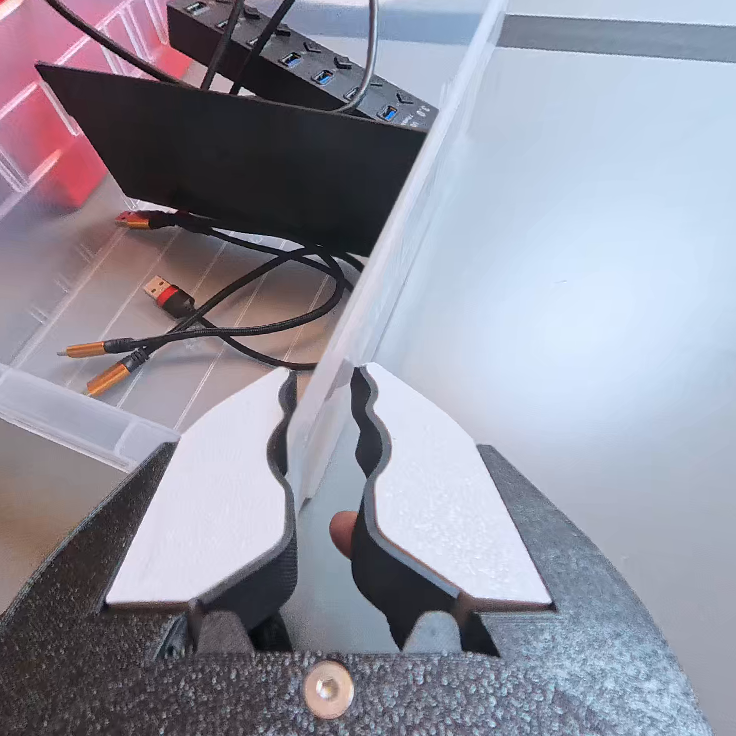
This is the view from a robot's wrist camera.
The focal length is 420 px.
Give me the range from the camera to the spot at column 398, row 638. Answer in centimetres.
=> Depth: 14.5 cm.
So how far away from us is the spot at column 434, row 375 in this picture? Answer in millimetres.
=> It's 208 mm away.
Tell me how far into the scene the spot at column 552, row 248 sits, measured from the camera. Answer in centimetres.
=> It's 24.7 cm away.
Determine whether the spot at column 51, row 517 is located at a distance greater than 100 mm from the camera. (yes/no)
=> yes
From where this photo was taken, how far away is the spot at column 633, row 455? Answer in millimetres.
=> The camera is 189 mm from the spot at column 633, row 455.
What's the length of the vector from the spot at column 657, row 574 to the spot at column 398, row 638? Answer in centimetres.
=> roughly 10.3 cm
